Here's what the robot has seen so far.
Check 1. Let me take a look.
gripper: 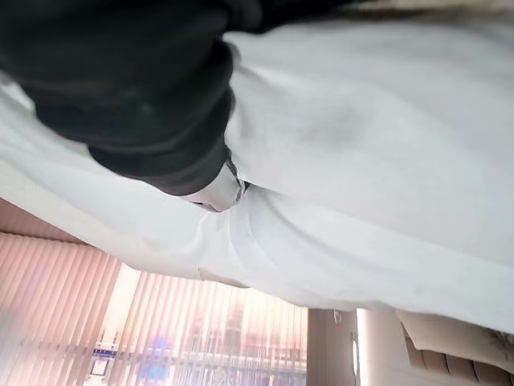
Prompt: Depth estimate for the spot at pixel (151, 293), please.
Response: Its depth is about 1.78 meters.

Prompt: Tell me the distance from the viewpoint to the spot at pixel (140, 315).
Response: It's about 1.73 meters away.

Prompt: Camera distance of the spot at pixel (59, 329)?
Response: Its depth is about 1.60 meters.

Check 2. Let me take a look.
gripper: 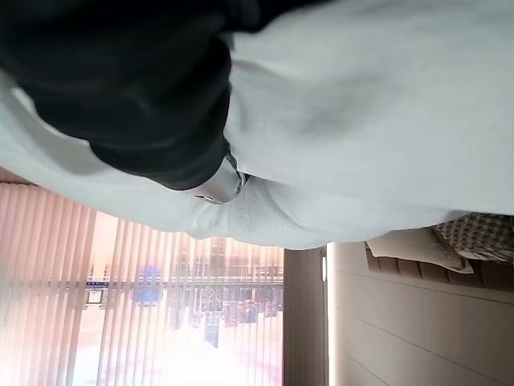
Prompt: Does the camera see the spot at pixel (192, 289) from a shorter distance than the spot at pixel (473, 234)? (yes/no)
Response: No

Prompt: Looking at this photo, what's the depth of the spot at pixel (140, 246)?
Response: The depth is 1.85 meters.

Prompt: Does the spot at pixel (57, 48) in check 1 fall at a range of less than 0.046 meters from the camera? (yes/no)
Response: No

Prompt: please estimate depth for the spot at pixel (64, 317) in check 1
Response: Looks like 1.63 meters.

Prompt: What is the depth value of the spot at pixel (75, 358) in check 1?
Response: Close to 1.57 meters.

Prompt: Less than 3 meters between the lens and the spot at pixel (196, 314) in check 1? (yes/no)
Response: Yes

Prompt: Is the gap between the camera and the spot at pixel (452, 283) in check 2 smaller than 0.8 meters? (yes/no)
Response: No

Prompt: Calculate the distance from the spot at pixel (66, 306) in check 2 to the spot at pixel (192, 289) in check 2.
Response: Just about 0.82 meters.

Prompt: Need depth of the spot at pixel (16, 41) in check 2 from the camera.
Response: About 0.10 meters from the camera.

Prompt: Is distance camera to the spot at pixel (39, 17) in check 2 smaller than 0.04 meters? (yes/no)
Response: No

